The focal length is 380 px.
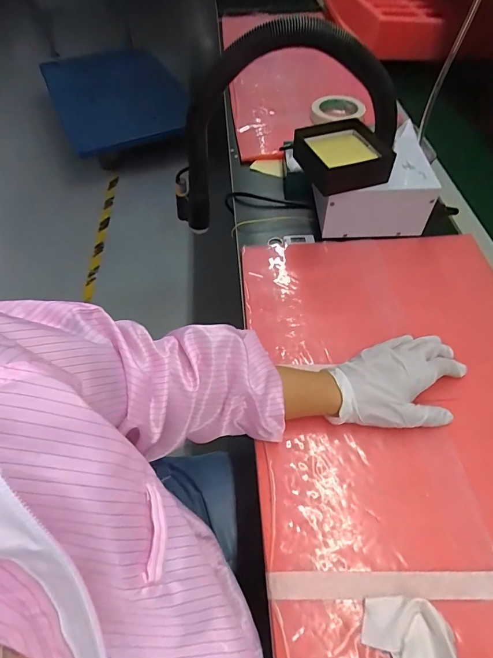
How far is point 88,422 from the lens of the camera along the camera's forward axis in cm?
16.8

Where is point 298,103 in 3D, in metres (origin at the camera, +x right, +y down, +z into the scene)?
(0.113, -0.488, 0.817)

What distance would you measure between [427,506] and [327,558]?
0.11 metres

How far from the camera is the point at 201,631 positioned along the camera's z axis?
0.20 meters

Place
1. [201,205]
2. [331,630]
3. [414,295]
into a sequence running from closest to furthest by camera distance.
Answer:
[331,630]
[414,295]
[201,205]

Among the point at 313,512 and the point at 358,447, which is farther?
the point at 358,447

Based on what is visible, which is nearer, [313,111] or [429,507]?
[429,507]

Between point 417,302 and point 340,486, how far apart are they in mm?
284

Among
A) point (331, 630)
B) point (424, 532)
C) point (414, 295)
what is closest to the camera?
point (331, 630)

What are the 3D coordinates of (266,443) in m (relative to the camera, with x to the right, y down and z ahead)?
(0.020, 0.117, 0.387)

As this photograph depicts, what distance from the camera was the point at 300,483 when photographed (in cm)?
36.8

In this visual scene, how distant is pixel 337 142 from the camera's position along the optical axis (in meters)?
0.56

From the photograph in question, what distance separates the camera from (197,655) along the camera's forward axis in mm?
193

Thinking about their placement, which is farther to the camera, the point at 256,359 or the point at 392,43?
the point at 392,43

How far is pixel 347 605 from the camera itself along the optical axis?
0.31 m

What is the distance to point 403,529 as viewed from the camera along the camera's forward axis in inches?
13.45

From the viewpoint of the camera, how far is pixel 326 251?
0.57 metres

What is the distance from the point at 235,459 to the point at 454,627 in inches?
11.21

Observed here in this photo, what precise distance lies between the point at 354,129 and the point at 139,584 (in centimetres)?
59.7

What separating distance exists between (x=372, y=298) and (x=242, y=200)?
0.29 m

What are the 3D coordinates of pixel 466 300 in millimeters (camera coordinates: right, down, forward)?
(301, -39, 514)

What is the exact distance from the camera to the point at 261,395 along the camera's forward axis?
33.6 cm

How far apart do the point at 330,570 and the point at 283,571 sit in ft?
0.13
